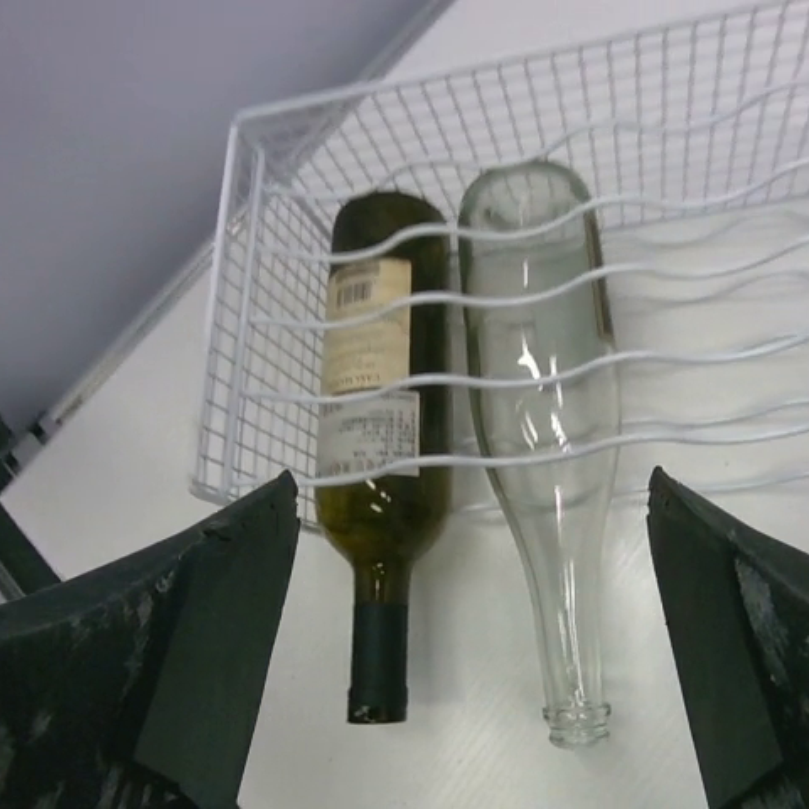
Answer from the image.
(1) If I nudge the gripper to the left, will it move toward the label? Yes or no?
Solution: Yes.
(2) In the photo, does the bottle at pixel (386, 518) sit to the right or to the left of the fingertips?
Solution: Left.
